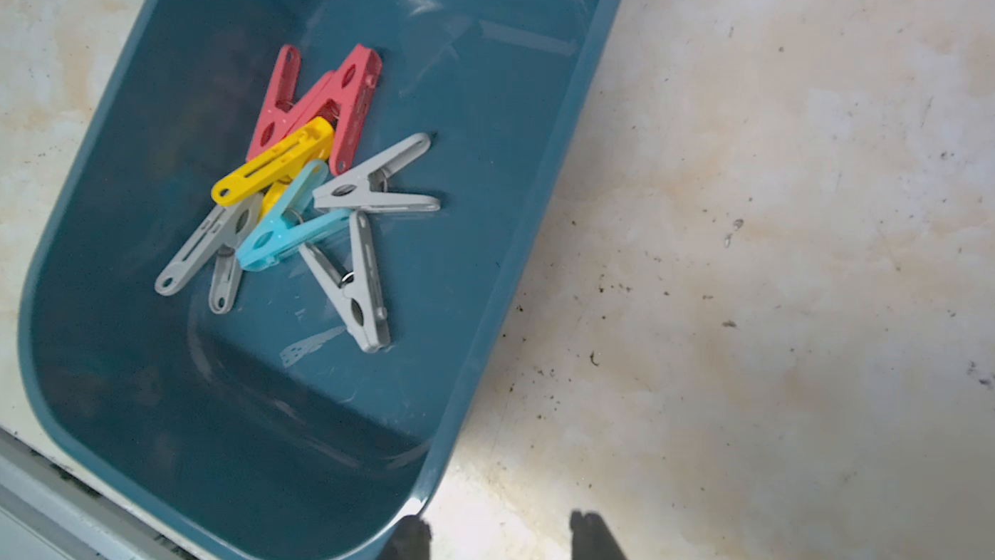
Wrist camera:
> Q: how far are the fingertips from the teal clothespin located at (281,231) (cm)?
Roughly 16 centimeters
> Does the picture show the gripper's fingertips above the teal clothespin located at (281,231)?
No
